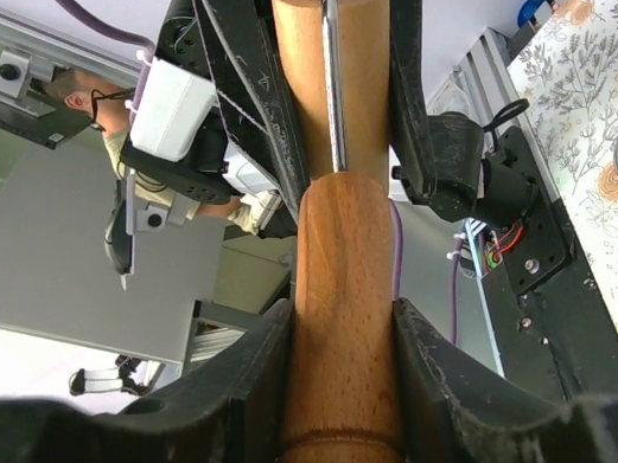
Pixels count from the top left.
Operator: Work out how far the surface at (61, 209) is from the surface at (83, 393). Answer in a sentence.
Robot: I'd say 1.08 m.
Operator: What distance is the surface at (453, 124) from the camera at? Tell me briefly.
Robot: 0.47 m from the camera.
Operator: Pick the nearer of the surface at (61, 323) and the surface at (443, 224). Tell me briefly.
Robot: The surface at (443, 224), by the look of it.
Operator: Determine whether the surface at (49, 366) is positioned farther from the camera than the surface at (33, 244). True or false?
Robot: true
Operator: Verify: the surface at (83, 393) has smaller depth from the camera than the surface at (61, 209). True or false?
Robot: false
